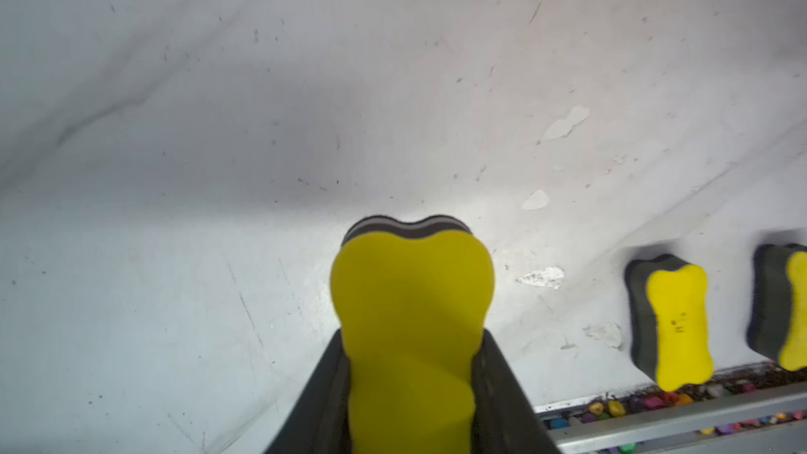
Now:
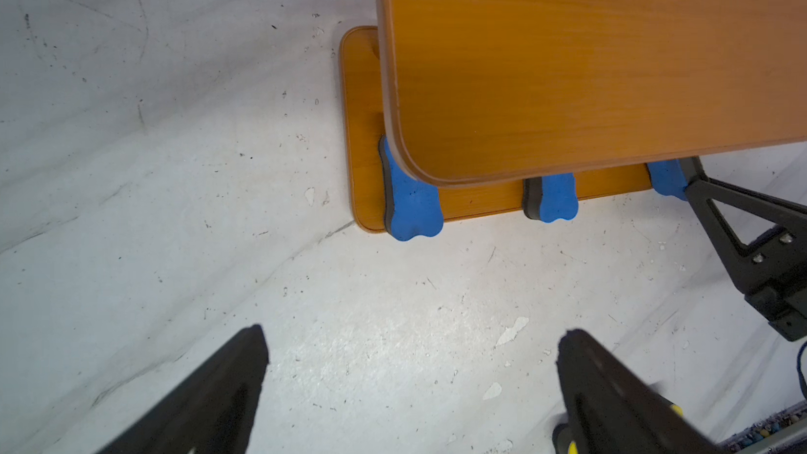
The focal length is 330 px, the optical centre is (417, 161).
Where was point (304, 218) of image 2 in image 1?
out of view
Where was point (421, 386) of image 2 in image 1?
[435, 179]
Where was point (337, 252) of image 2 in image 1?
out of view
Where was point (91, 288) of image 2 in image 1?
[41, 10]
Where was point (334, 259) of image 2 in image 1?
[315, 0]
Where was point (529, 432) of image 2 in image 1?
[589, 262]
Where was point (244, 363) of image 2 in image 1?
on the gripper
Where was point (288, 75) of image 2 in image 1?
out of view
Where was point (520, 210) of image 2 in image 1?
out of view
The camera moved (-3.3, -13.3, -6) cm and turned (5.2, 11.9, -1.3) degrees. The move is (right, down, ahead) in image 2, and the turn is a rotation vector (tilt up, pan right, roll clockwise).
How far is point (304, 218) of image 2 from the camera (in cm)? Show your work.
In image 1: out of view, so can't triangulate
Depth by eye ≈ 22.6 cm
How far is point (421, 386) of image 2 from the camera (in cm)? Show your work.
In image 1: (435, 179)
Lens distortion: small, but non-square pixels can throw off triangulation
Depth by eye ≈ 25.0 cm
